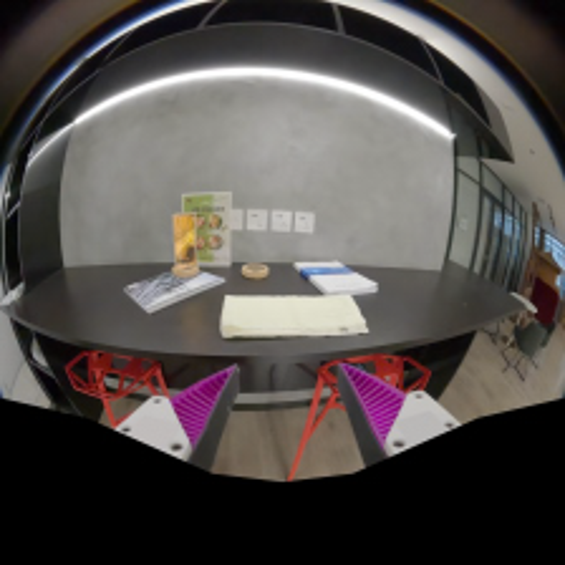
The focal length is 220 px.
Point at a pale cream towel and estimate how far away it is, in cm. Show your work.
Pixel: (243, 316)
Endpoints: (223, 316), (361, 316)
Apparent size = 361 - 223 = 138 px
Real size ~ 34.9 cm
Distance from the camera = focal length * real size / apparent size = 220 * 34.9 / 138 = 55.6 cm
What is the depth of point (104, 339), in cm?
37.6
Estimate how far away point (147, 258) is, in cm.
88.3
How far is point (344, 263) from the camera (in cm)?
103.7
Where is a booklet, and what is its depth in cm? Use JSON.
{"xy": [165, 288], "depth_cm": 63.7}
